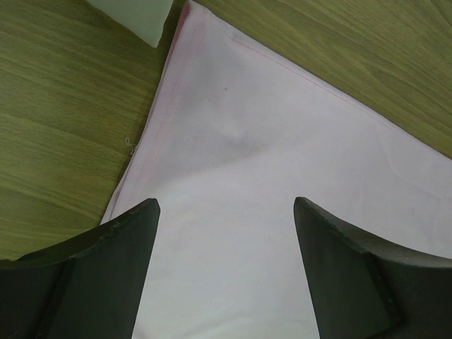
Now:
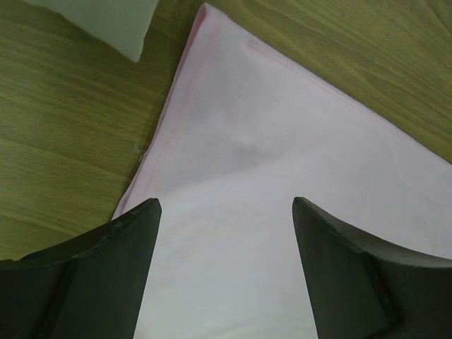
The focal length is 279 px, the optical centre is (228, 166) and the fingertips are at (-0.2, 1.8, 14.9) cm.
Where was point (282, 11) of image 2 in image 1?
[292, 5]
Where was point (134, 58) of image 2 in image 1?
[153, 44]
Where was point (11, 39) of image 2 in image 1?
[38, 25]
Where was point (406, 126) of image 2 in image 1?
[409, 120]
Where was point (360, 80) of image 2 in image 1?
[365, 74]
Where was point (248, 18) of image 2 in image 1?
[259, 10]
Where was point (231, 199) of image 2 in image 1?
[223, 190]
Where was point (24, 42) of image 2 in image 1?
[50, 28]
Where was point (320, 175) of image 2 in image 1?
[314, 167]
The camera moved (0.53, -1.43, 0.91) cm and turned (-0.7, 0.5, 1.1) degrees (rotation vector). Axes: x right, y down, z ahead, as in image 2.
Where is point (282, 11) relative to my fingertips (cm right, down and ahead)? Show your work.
Match in image 1: (292, 5)
Lens distortion: small, but there's too little parallax to triangulate reliably
Depth ≈ 20.1 cm
Right of the camera = (x − centre x) × depth ÷ focal length = (282 − 228) × 20.1 ÷ 279 = 3.9 cm
Down from the camera = (y − centre y) × depth ÷ focal length = (11 − 166) × 20.1 ÷ 279 = -11.2 cm
From the fingertips = (right, down, depth) − fingertips = (3.9, -11.2, 20.1) − (-0.2, 1.8, 14.9) = (4.1, -13.0, 5.2) cm
Between the fingers? no
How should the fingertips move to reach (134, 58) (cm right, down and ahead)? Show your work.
Match in image 1: (153, 44)
Lens distortion: small
Without the rotation = (153, 44) rotated by (0.7, -0.5, -1.1) degrees = (148, 41)
Shift in y = 41 − 58 = -17 px
Pixels from centre = 41 − 166 = -125 px
Depth = (focal length × move down − pixels from centre × move ahead) ÷ shift = (279 × (-1.43) − (-125) × 0.91) ÷ (-17) = (-398.97 − (-113.75)) ÷ (-17) = -285.22 ÷ (-17) = 16.8 cm
Right of the camera = (x − centre x) × depth ÷ focal length = (134 − 228) × 16.8 ÷ 279 = -5.7 cm
Down from the camera = (y − centre y) × depth ÷ focal length = (58 − 166) × 16.8 ÷ 279 = -6.5 cm
From the fingertips = (right, down, depth) − fingertips = (-5.7, -6.5, 16.8) − (-0.2, 1.8, 14.9) = (-5.5, -8.3, 1.9) cm
Between the fingers? no
